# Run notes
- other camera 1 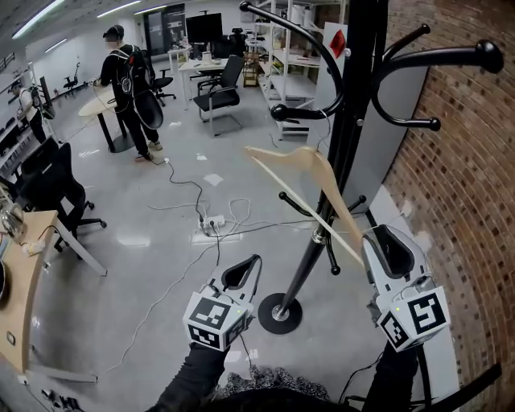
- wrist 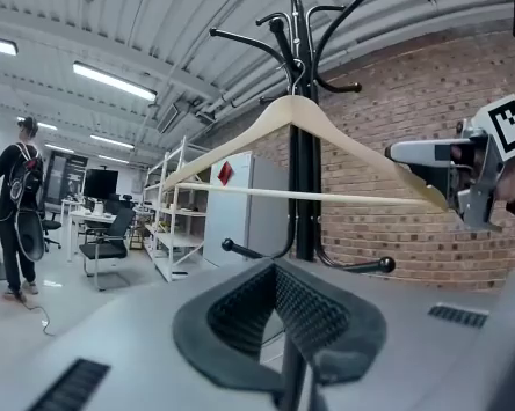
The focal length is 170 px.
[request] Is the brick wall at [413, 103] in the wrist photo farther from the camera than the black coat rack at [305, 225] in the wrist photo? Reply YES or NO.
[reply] YES
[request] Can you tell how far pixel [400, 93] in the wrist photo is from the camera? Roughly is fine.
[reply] 90 cm
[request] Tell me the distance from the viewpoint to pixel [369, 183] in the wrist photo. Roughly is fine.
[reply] 112 cm
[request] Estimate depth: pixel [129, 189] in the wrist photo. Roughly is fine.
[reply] 451 cm
